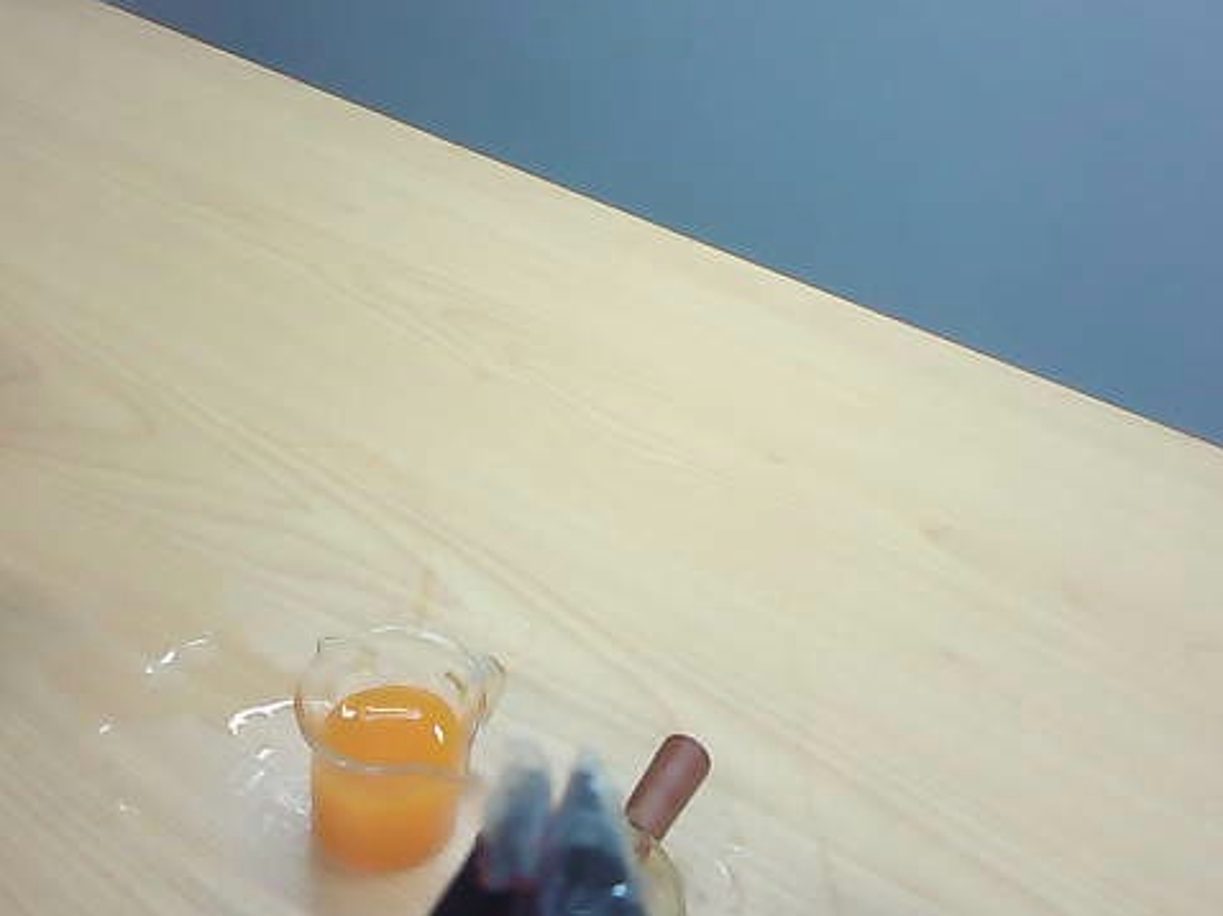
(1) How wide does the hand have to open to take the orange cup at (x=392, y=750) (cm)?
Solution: 6
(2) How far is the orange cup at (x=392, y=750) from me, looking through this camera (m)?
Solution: 0.38
